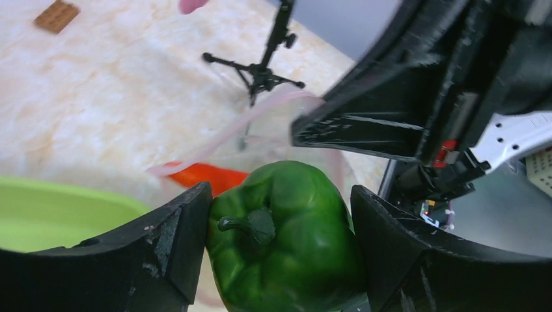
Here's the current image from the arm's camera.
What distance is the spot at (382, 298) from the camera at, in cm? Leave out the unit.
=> 10.1
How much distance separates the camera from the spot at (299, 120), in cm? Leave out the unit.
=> 18.2
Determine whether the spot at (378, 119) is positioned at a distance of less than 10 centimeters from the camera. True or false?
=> False.
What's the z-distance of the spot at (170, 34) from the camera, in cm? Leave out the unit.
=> 51.5
